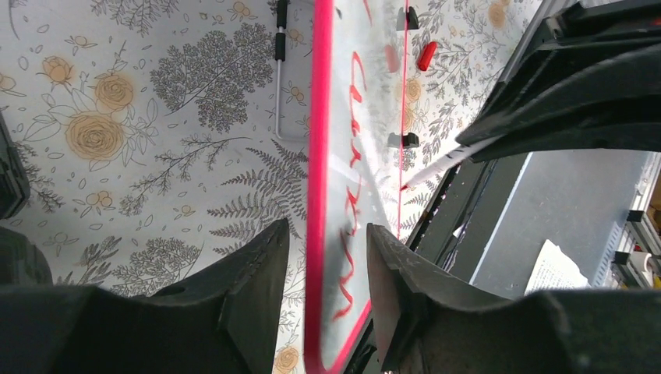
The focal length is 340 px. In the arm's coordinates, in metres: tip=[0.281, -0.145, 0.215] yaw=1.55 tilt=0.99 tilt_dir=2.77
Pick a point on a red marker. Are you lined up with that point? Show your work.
Red marker: at (428, 54)
Going straight down, the gripper lands at: (327, 232)
Offset right in the image ≈ 0.248 m
Offset up in the image ≈ 0.208 m
Image right, in the arm's axes = (cos(yaw), sin(yaw)) = (cos(1.55), sin(1.55)) = (0.021, 1.000)
Image up, in the arm's axes = (-sin(yaw), cos(yaw)) = (-1.000, 0.021)
Move = offset right × image right + offset up × image up = 0.248 × (0.021, 1.000) + 0.208 × (-1.000, 0.021) = (-0.203, 0.252) m
Target = tip + move = (0.281, -0.145) + (-0.203, 0.252) = (0.078, 0.107) m
Distance to move = √((-0.203)² + 0.252²) = 0.324 m
Lined up (within 0.02 m)? 0.324 ≥ 0.02, so no
